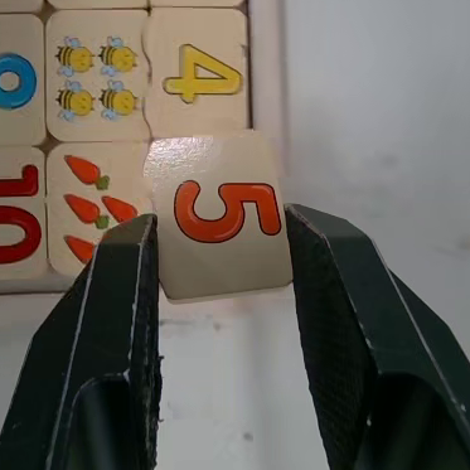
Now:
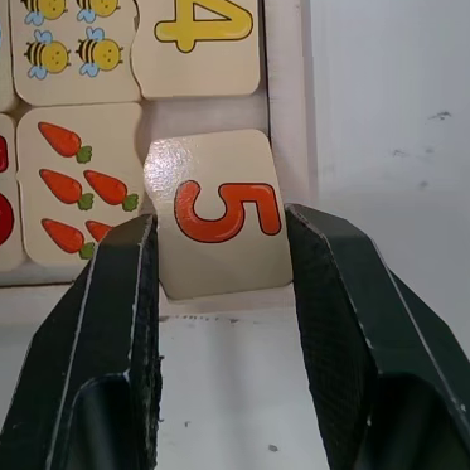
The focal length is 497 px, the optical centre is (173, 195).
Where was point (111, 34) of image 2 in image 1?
[128, 86]
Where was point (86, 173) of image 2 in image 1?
[103, 198]
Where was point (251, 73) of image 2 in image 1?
[239, 121]
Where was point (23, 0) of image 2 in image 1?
[57, 56]
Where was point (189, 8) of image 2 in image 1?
[192, 68]
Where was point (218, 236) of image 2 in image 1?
moved
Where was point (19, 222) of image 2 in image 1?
[45, 238]
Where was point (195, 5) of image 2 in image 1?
[197, 66]
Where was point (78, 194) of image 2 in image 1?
[96, 215]
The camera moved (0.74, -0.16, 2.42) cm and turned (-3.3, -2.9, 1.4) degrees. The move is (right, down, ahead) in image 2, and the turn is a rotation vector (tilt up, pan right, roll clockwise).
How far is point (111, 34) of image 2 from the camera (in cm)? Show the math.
Match in image 1: (128, 86)
Lens distortion: small
With the camera's turn undone = (128, 86) rotated by (3.3, 2.9, -1.4) degrees = (150, 57)
Disparity in x = 150 - 111 = 39 px
Pixels from centre = 150 - 173 = -23 px
Depth = (focal length * move right - pixels from centre * move ahead) / disparity = (497 * 0.74 - (-23) * 2.42) / 39 = (367.78 - (-55.66)) / 39 = 423.44 / 39 = 10.9 cm
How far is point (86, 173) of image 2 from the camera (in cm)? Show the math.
Match in image 1: (103, 198)
Lens distortion: small
With the camera's turn undone = (103, 198) rotated by (3.3, 2.9, -1.4) degrees = (128, 171)
Disparity in x = 128 - 86 = 42 px
Pixels from centre = 128 - 173 = -45 px
Depth = (focal length * move right - pixels from centre * move ahead) / disparity = (497 * 0.74 - (-45) * 2.42) / 42 = (367.78 - (-108.9)) / 42 = 476.68 / 42 = 11.3 cm
